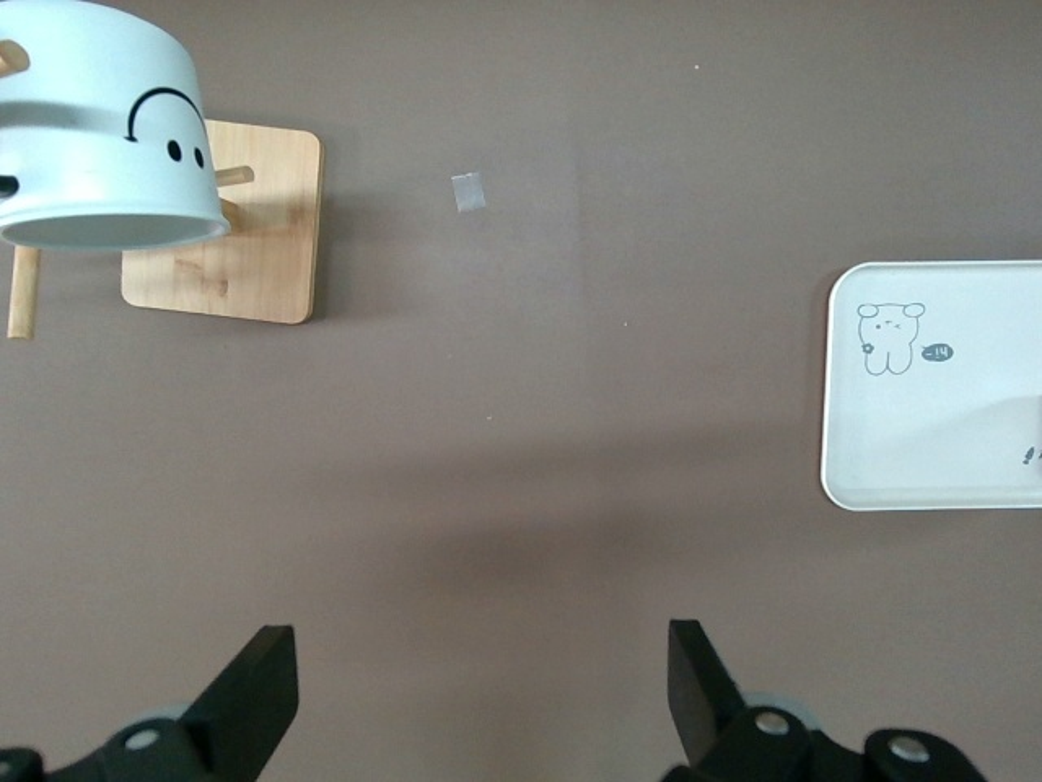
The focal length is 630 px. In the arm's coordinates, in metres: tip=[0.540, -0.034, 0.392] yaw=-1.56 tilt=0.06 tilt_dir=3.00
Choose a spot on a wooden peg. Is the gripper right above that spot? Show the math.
Wooden peg: at (26, 256)
Going straight down, the gripper lands at: (519, 401)
Gap right in the picture ~ -0.238 m
Gap up in the picture ~ 0.113 m
Picture right, in the arm's axes = (cos(yaw), sin(yaw)) = (cos(-1.56), sin(-1.56)) = (0.011, -1.000)
Picture up, in the arm's axes = (-sin(yaw), cos(yaw)) = (1.000, 0.011)
Move = gap right * picture right + gap up * picture up = -0.238 * (0.011, -1.000) + 0.113 * (1.000, 0.011) = (0.110, 0.239) m
Goal = tip + move = (0.540, -0.034) + (0.110, 0.239) = (0.650, 0.205) m
Length of the move = sqrt(0.110**2 + 0.239**2) = 0.263 m
Lined up (within 0.02 m)? 0.263 >= 0.02, so no
